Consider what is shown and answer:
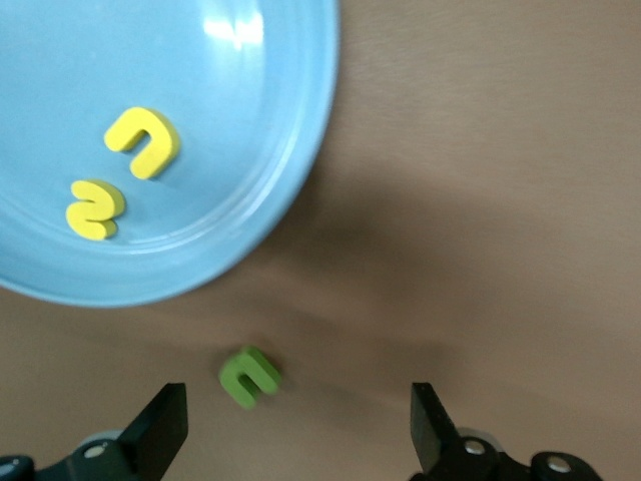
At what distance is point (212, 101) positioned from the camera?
0.151m

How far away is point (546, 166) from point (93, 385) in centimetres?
23.8

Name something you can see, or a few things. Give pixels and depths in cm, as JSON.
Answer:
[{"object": "blue plate", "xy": [301, 150], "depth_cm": 13.5}]

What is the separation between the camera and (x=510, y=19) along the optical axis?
0.464 ft

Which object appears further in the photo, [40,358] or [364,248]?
[40,358]

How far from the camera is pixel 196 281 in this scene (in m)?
0.151

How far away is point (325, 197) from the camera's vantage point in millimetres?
164

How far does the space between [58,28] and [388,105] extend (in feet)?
0.430

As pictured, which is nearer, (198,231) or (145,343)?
(198,231)

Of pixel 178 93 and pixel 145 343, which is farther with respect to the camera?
pixel 145 343

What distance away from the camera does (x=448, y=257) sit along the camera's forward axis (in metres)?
0.167

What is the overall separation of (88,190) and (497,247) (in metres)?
0.172

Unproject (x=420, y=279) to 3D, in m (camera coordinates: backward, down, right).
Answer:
(-0.171, 0.015, 0.042)

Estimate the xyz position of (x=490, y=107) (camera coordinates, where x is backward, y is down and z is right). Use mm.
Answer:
(-150, -53, 65)

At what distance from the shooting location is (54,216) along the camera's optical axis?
0.168 meters

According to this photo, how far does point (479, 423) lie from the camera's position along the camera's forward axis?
189mm

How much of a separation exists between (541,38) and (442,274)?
0.320 feet

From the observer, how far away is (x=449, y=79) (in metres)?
0.148
